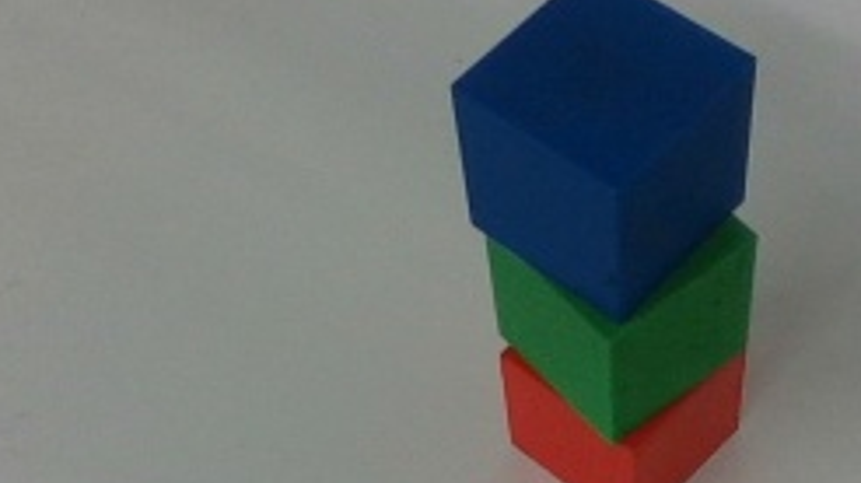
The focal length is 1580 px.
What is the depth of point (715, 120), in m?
0.363
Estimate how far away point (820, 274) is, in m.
0.507
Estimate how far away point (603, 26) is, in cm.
36.9
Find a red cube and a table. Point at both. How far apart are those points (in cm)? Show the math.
Red cube: at (614, 453), depth ~ 43.9 cm
Table: at (110, 243), depth ~ 52.7 cm
Gap across the image ~ 17.6 cm
Depth gap = 52.7 - 43.9 = 8.8 cm
Total distance = sqrt(gap across the image**2 + depth gap**2) = sqrt(17.6**2 + 8.8**2) = 19.7 cm
